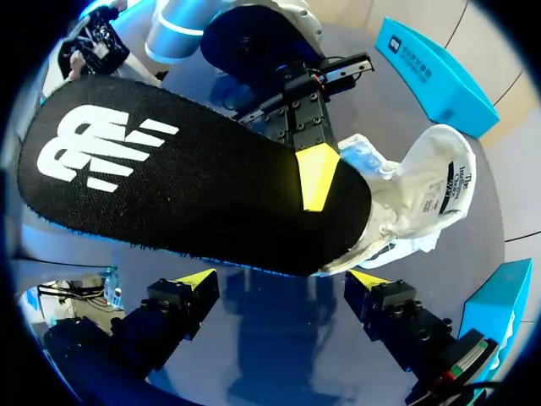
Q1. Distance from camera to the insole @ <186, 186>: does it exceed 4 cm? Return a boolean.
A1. true

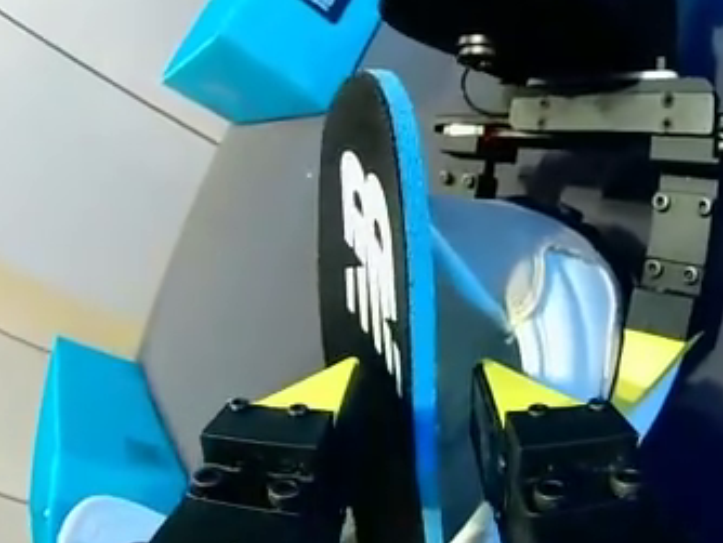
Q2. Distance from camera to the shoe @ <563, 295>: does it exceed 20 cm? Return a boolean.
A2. false

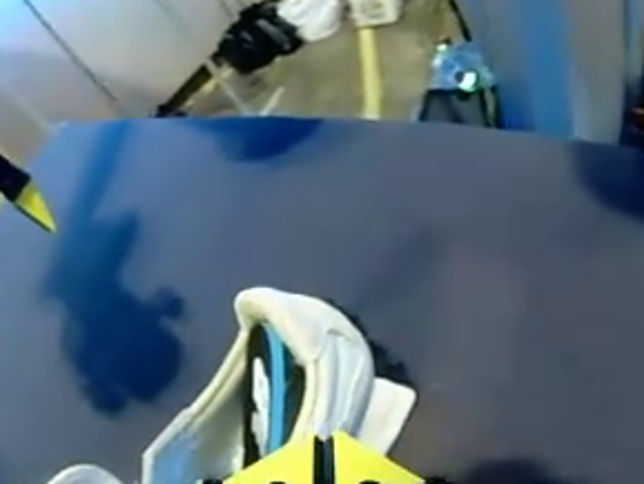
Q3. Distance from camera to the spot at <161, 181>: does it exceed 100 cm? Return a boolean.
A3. false

